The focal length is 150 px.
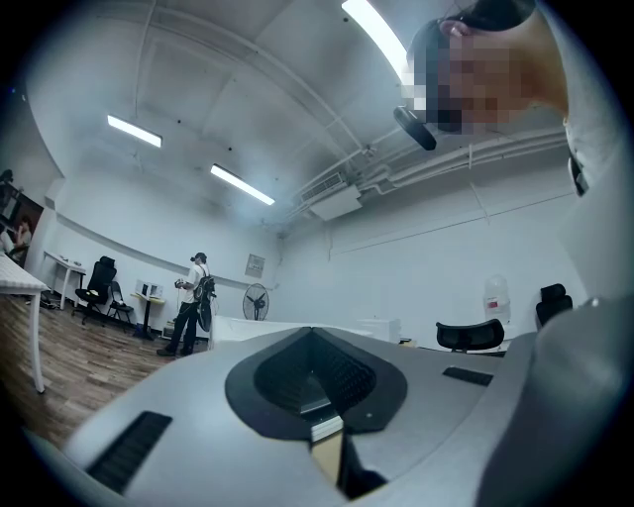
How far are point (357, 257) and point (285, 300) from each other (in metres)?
2.051

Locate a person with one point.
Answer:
(191, 303)

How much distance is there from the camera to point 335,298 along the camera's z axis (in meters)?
2.633

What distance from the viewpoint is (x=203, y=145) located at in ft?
6.452

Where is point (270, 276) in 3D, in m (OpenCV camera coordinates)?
(-1.244, 0.677, 4.087)

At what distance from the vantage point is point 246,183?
2235 millimetres

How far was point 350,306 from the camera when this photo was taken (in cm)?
238.7

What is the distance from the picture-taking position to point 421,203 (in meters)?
2.076

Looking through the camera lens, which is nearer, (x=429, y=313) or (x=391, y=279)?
(x=429, y=313)

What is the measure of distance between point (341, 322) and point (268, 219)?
308.5cm

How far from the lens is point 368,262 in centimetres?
243.8

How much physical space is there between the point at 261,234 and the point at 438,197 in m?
4.095

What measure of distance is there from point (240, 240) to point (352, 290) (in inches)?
115.90

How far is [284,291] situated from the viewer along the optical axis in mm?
3676

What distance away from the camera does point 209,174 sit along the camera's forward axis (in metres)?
2.568

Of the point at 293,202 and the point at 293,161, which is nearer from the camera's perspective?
the point at 293,161

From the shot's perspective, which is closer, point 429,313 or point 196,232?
point 429,313

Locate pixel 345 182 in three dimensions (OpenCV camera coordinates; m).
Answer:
(0.477, -1.111, 2.200)
